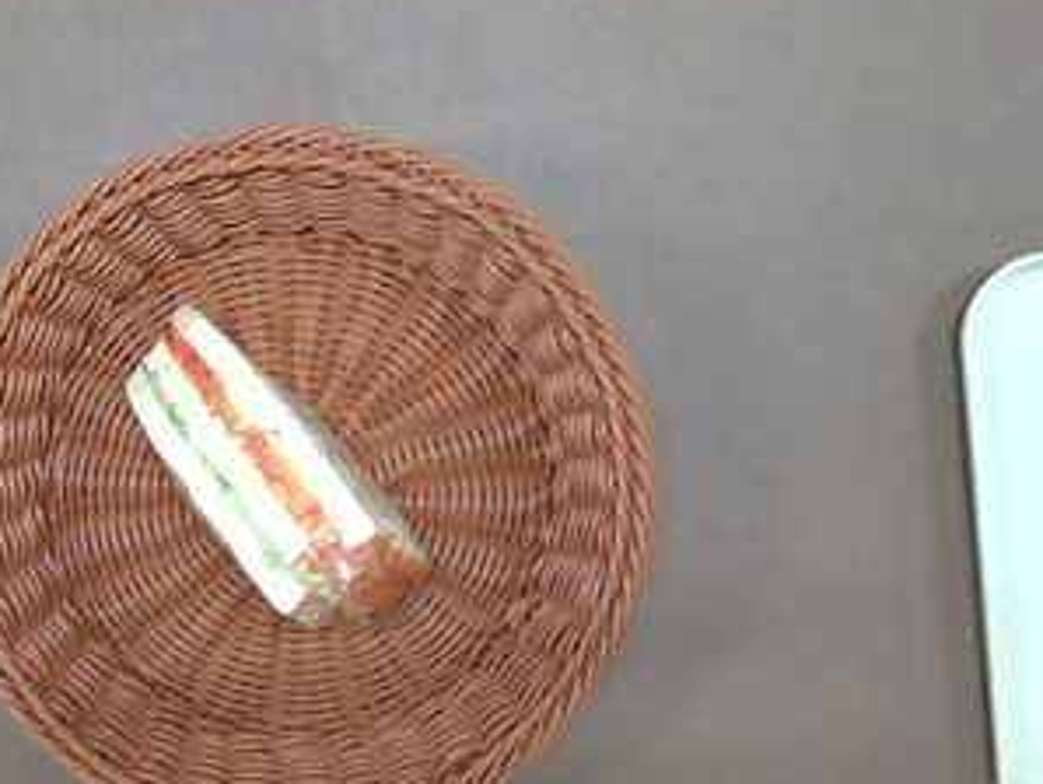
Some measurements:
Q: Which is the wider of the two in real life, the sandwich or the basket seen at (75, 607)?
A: The basket
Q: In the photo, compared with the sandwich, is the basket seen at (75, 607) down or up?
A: Down
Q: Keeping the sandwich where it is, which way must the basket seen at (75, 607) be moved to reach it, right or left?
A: Right
